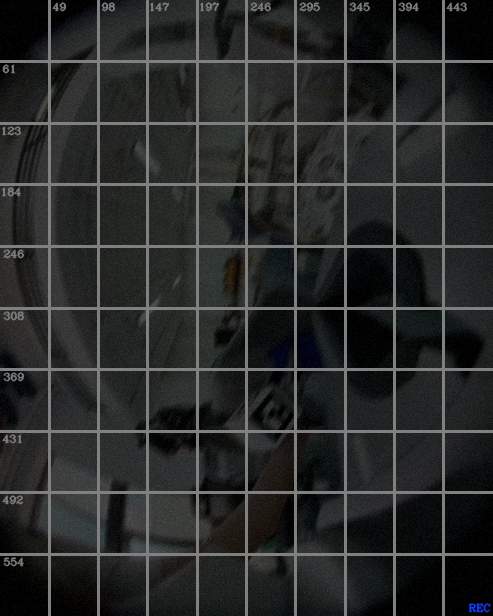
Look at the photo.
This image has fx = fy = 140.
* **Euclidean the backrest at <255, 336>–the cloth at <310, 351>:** 0.12 m
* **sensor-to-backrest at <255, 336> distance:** 0.29 m
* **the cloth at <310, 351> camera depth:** 0.28 m
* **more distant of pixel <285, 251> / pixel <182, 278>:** Pixel <182, 278>
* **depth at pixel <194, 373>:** 3.62 m
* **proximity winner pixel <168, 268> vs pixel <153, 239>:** Pixel <153, 239>
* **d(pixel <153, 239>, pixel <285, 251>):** 4.04 m
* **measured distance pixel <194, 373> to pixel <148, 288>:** 2.54 m
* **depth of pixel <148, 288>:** 3.27 m
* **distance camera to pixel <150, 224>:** 3.08 m
